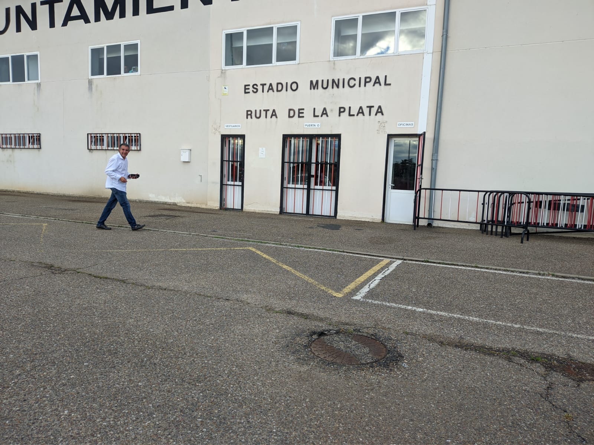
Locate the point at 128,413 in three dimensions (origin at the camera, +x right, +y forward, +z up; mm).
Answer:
(-1091, 2818, -1235)

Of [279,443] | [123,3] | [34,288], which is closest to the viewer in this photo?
[279,443]

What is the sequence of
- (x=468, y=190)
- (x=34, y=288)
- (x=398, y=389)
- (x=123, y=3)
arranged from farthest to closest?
1. (x=123, y=3)
2. (x=468, y=190)
3. (x=34, y=288)
4. (x=398, y=389)

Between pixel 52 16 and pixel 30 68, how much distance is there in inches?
91.0

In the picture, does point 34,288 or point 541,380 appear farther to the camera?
point 34,288

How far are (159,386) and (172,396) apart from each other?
0.18m

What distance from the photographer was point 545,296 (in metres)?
5.57

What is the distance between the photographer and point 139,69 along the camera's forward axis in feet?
50.8

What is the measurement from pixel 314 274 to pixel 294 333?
7.36 feet

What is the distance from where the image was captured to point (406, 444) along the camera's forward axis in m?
2.61

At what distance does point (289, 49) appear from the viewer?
13.2m

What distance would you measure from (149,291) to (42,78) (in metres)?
16.0

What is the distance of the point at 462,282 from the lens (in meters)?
6.14

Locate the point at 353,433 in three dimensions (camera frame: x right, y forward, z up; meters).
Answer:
(0.35, 2.69, -1.30)

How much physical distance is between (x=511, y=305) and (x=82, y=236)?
7.81 metres

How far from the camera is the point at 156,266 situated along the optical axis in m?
6.62

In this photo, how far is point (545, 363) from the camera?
145 inches

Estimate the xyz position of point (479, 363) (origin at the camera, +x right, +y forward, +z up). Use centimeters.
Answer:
(153, 365, -118)

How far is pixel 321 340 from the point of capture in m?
4.02

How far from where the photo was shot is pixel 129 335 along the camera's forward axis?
3998 mm

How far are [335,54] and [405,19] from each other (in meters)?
2.12

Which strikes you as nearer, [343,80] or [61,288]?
[61,288]
